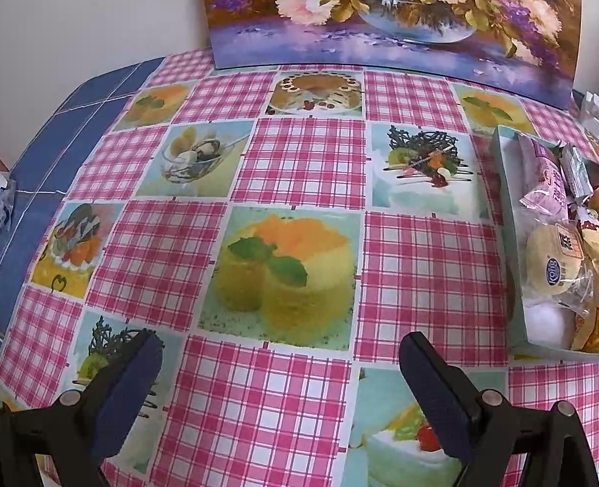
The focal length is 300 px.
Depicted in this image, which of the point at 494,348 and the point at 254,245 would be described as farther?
the point at 254,245

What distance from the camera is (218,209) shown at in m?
0.268

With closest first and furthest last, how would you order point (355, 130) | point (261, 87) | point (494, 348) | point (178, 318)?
point (494, 348) < point (178, 318) < point (355, 130) < point (261, 87)

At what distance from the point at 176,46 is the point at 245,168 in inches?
16.56

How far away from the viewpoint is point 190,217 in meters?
0.267

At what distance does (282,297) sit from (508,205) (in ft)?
0.666

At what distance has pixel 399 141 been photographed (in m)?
0.291

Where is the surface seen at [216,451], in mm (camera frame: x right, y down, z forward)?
(-53, 139, 162)

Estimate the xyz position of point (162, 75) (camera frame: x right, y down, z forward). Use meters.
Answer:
(-0.240, -0.304, 0.442)

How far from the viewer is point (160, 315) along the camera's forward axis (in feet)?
0.719

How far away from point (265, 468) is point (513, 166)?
1.149 feet

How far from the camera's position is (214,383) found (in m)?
0.189

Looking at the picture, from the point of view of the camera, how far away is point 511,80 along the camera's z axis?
0.321 metres

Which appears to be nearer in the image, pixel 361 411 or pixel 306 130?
pixel 361 411

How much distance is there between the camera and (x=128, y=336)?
0.211m

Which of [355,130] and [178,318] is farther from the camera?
[355,130]

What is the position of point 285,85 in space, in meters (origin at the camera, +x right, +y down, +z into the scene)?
(-0.015, -0.211, 0.364)

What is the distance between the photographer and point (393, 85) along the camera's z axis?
346 mm

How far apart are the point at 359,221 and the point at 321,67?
0.892ft

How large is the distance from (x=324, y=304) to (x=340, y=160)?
0.143 meters

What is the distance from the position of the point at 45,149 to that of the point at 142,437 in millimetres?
534

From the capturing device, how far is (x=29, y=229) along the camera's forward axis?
294mm

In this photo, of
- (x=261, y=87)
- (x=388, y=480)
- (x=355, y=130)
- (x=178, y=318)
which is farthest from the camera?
(x=261, y=87)
